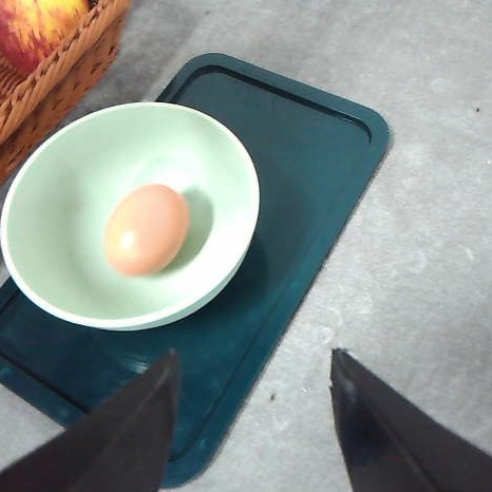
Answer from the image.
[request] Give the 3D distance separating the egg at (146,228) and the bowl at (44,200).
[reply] 61 millimeters
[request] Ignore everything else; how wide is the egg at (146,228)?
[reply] 45 millimeters
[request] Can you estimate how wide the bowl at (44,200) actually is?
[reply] 131 millimeters
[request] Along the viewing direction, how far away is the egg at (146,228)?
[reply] 259 millimeters
